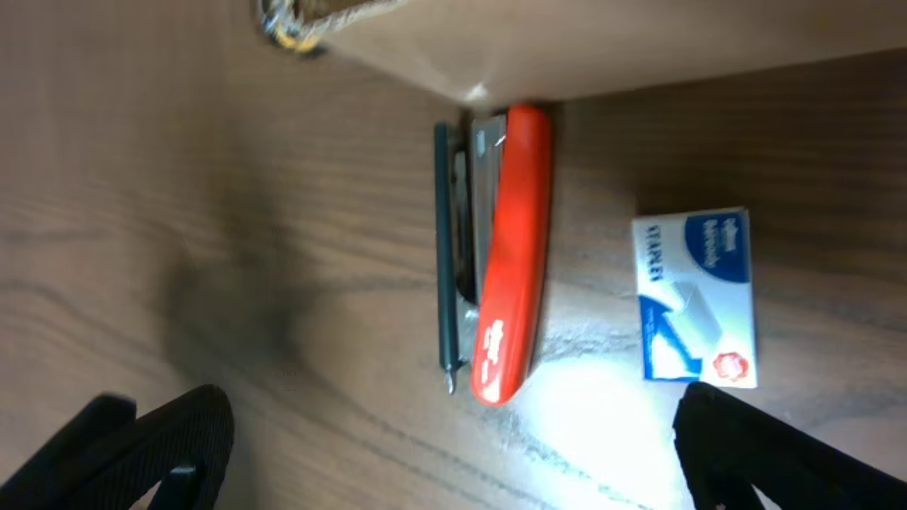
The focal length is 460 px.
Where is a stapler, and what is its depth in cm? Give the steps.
Location: (492, 155)
Endpoints: (492, 118), (499, 406)
Span in the image = √((499 - 492)² + (406 - 118)²) = 288 px
True span ≈ 9.9 cm
Distance = focal length · true span / span in the image = 460 · 9.9 / 288 = 15.8 cm
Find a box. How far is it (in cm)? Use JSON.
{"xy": [695, 274], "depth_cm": 13.3}
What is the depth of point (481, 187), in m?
0.158
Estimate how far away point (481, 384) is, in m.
0.160
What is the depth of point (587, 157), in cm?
15.8
